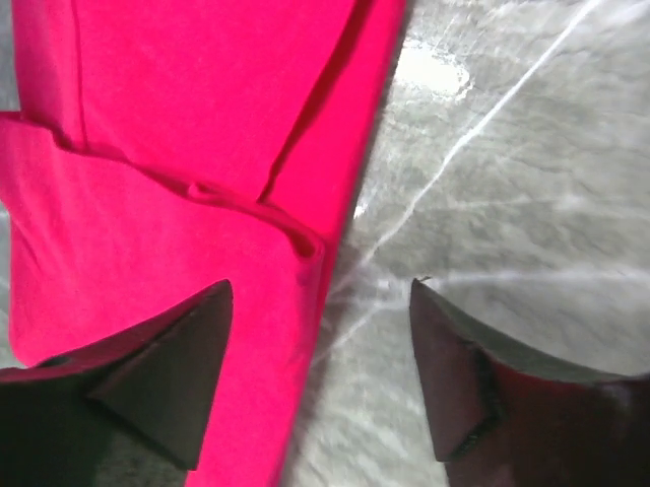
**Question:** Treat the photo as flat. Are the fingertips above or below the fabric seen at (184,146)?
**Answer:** The fingertips appear below the fabric seen at (184,146) in the photo.

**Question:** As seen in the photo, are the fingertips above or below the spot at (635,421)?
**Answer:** In the photo, the fingertips are above the spot at (635,421).

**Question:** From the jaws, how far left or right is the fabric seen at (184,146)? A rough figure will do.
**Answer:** Best guess: 7 centimetres left.

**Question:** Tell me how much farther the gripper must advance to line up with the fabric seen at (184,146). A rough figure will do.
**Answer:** Approximately 8 centimetres.

